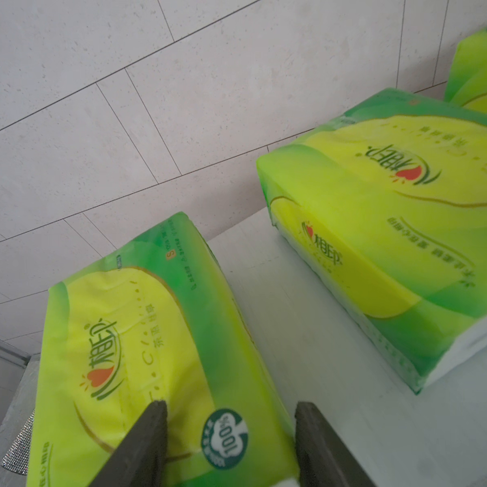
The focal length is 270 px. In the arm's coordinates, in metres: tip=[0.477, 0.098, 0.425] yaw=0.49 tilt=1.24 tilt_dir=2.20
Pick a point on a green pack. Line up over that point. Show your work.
Green pack: at (148, 337)
Where the gripper would land: (232, 413)
Gap right in the picture ≈ -0.036 m
Gap up in the picture ≈ 0.030 m
Picture right, in the arm's axes = (cos(yaw), sin(yaw)) = (cos(0.49), sin(0.49)) = (0.882, 0.471)
Picture up, in the arm's axes = (-sin(yaw), cos(yaw)) = (-0.471, 0.882)
Move = gap right * picture right + gap up * picture up = -0.036 * (0.882, 0.471) + 0.030 * (-0.471, 0.882) = (-0.046, 0.010) m
Target = tip + move = (0.477, 0.098) + (-0.046, 0.010) = (0.431, 0.108) m
Distance to move = sqrt((-0.046)^2 + 0.010^2) = 0.047 m
Already lined up (within 0.02 m)? 0.047 >= 0.02, so no
